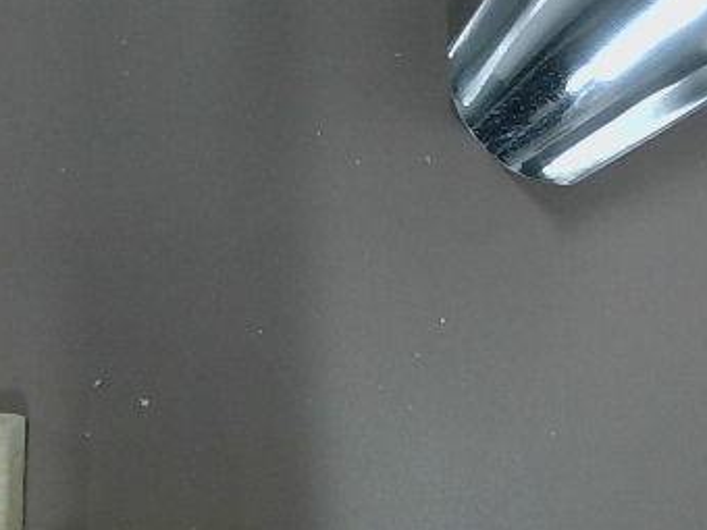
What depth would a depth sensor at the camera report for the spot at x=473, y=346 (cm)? 37.7 cm
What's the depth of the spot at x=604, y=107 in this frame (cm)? 34.6 cm
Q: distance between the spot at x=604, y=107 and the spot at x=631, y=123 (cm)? 1.2 cm
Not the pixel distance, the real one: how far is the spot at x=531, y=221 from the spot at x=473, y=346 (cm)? 5.4 cm
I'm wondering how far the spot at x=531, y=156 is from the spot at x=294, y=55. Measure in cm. 10.1 cm
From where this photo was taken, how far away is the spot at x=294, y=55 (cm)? 37.5 cm
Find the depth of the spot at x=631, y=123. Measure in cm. 34.3 cm
